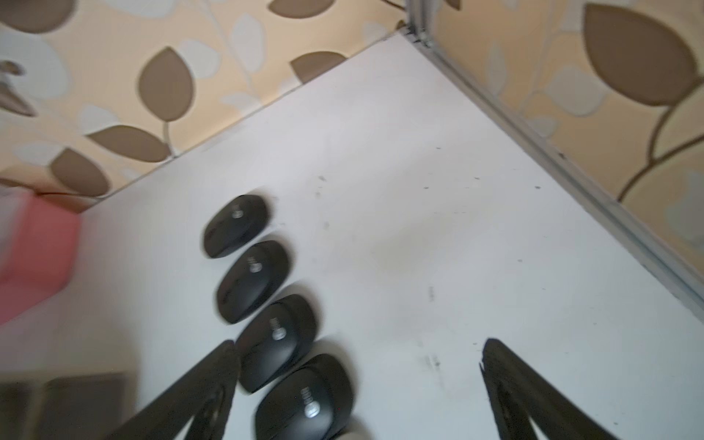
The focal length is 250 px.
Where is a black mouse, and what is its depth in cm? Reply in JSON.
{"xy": [257, 272], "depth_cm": 26.9}
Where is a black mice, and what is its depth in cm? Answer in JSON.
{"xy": [304, 410], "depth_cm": 20.3}
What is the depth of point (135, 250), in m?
0.371
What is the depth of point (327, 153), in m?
0.356
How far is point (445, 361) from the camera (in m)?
0.217
